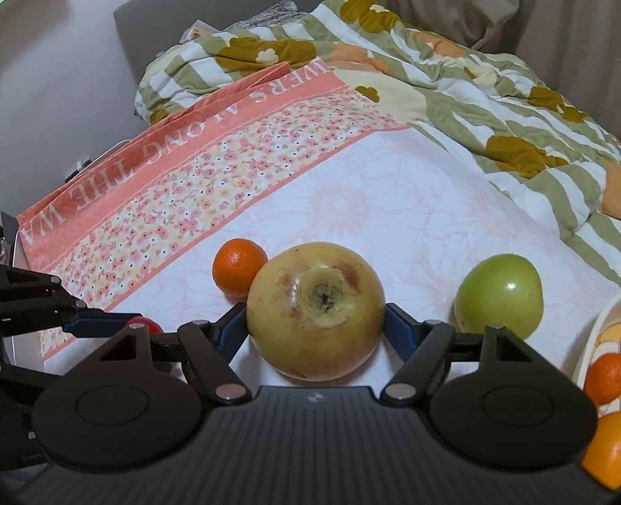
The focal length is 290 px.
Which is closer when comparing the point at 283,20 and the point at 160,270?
the point at 160,270

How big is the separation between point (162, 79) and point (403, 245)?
981 mm

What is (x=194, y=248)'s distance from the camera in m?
0.215

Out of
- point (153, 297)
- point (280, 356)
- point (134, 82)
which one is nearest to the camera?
point (280, 356)

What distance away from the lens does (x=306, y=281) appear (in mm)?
111

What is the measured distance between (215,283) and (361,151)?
0.175 metres

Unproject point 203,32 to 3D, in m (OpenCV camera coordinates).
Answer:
(-0.426, -0.793, 0.845)

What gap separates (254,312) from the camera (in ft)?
0.379

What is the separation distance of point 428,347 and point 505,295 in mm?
80

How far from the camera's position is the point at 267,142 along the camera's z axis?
28.4 centimetres

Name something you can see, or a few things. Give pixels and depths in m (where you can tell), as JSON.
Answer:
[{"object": "green apple", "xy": [499, 297], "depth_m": 0.125}, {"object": "cream plate", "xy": [594, 330]}, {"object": "mandarin", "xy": [238, 268], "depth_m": 0.165}, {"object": "large yellow fruit", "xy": [316, 311], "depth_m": 0.108}]

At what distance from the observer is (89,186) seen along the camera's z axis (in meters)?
0.249

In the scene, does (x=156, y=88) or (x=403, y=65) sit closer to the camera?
(x=403, y=65)

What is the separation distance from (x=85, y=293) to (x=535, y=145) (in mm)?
845

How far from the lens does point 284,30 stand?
866 mm

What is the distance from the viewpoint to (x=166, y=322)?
0.180 metres

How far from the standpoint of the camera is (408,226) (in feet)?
0.679

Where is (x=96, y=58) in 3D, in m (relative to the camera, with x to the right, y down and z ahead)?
(-0.924, -0.766, 0.780)
